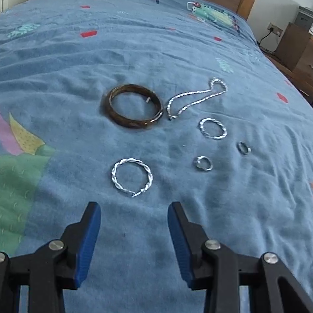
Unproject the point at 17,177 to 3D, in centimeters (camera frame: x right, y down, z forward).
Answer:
(-12.7, 2.1, 15.2)

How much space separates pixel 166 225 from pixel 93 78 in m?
0.220

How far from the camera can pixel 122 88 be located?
10.23 inches

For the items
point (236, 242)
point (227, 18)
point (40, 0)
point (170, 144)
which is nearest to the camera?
point (236, 242)

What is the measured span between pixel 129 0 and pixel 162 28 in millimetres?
538

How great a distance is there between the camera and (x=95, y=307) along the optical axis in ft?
0.377

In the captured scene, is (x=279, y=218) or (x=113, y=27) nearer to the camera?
(x=279, y=218)

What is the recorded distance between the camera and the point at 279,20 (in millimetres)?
1330

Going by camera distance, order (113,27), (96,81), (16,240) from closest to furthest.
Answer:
(16,240)
(96,81)
(113,27)

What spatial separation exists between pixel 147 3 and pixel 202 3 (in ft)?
1.476

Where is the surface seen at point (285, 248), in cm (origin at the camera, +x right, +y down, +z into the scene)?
(15.5, 10.7, 18.5)

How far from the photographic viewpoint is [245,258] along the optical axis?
2.98 inches

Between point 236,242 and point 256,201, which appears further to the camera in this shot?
point 256,201

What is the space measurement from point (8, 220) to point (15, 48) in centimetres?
32.6

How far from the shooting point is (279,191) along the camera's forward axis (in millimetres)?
232

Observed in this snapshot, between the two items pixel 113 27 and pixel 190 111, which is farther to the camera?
pixel 113 27

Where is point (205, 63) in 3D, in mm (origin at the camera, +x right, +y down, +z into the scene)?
(120, -219, 431)

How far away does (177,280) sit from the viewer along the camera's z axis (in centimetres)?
14.4

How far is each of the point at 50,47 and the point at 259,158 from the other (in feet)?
1.271

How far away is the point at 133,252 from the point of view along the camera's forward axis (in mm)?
150

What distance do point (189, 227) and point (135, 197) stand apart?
0.312 feet

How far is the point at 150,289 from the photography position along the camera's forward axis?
0.135 m

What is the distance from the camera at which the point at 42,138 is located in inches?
7.26
